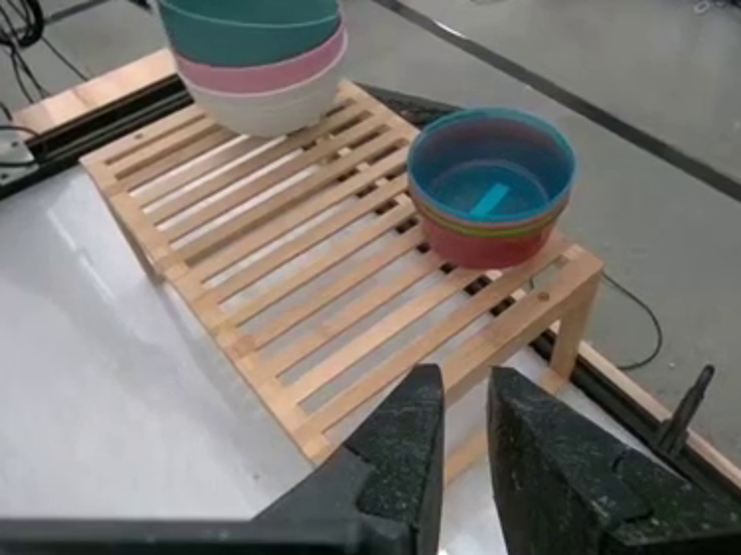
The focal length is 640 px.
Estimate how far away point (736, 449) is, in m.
1.416
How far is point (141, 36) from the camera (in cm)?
291.5
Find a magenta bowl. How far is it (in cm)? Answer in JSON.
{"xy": [255, 79], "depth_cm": 51.8}
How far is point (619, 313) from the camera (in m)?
1.676
